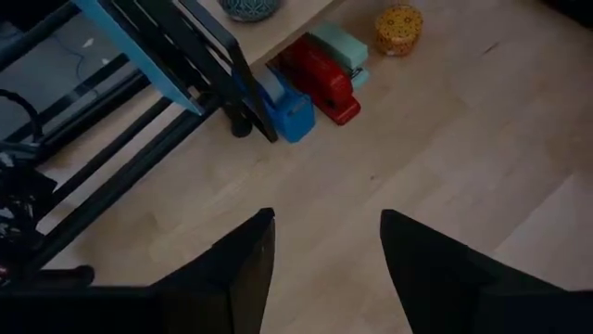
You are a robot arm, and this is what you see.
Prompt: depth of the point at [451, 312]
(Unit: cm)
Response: The distance from the camera to the point at [451, 312] is 6.5 centimetres.

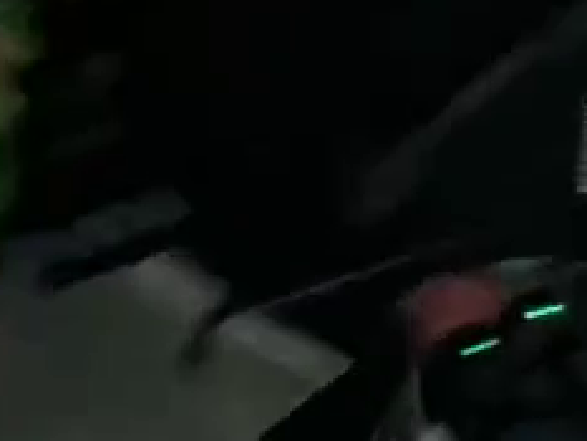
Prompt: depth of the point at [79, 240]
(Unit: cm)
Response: The distance from the camera to the point at [79, 240] is 79.9 centimetres.

